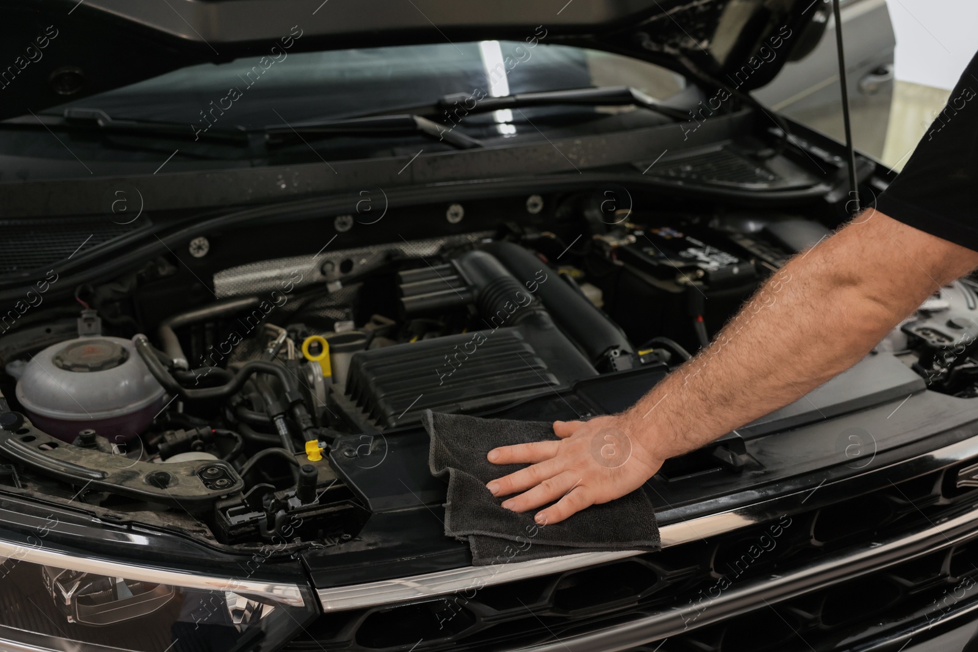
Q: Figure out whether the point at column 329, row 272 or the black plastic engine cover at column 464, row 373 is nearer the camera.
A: the black plastic engine cover at column 464, row 373
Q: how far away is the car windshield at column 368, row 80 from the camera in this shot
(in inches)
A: roughly 92.0 inches
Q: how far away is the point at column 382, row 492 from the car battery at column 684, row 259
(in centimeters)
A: roughly 78.3 centimeters
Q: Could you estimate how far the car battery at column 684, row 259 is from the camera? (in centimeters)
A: roughly 213.0 centimeters
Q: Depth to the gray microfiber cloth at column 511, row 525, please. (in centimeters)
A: roughly 155.2 centimeters
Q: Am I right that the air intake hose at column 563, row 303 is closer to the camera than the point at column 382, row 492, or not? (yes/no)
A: no
